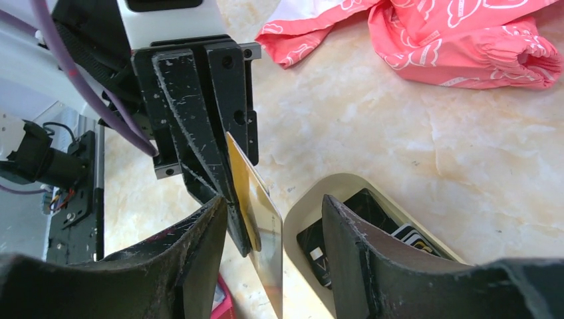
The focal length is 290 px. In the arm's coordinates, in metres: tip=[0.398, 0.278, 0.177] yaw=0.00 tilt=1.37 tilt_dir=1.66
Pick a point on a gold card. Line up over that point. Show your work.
Gold card: pixel (265, 258)
Spot straight below the gripper: (344, 252)
Error right in the picture ≈ -0.009 m
Error up in the picture ≈ -0.027 m
Picture right, in the arm's axes = (cos(yaw), sin(yaw)) = (cos(0.00), sin(0.00)) = (1.000, 0.000)
Picture up, in the arm's axes = (-sin(yaw), cos(yaw)) = (0.000, 1.000)
Move = error right × picture right + error up × picture up = -0.009 × (1.000, 0.000) + (-0.027) × (0.000, 1.000) = (-0.009, -0.027) m
New position = tip + move = (0.398, 0.278) + (-0.009, -0.027) = (0.389, 0.251) m
Length of the move = √((-0.009)² + (-0.027)²) = 0.028 m
Lined up before the move (within 0.02 m)? 0.028 ≥ 0.02, so no
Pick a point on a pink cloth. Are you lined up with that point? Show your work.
Pink cloth: pixel (459, 43)
Spot straight below the gripper: (344, 252)
Error right in the picture ≈ 0.130 m
Error up in the picture ≈ 0.147 m
Picture right, in the arm's axes = (cos(yaw), sin(yaw)) = (cos(0.00), sin(0.00)) = (1.000, 0.000)
Picture up, in the arm's axes = (-sin(yaw), cos(yaw)) = (0.000, 1.000)
Move = error right × picture right + error up × picture up = 0.130 × (1.000, 0.000) + 0.147 × (0.000, 1.000) = (0.130, 0.147) m
New position = tip + move = (0.398, 0.278) + (0.130, 0.147) = (0.528, 0.425) m
Length of the move = √(0.130² + 0.147²) = 0.196 m
Lined up (within 0.02 m)? 0.196 ≥ 0.02, so no
